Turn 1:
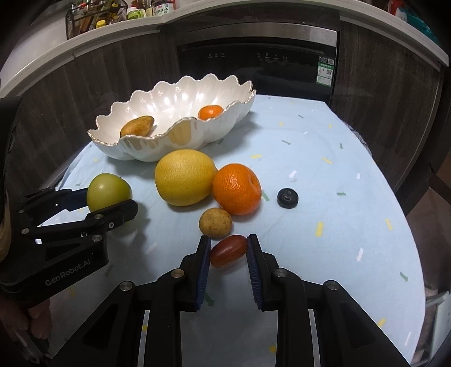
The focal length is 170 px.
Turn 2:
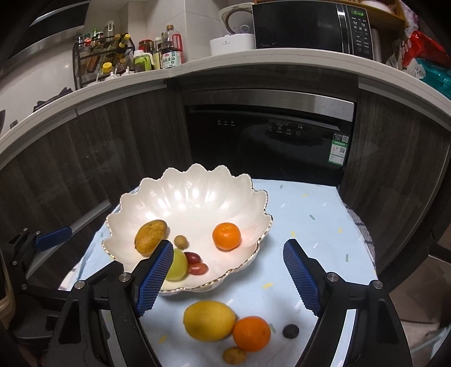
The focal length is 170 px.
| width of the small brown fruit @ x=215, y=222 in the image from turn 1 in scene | 2.7 cm |
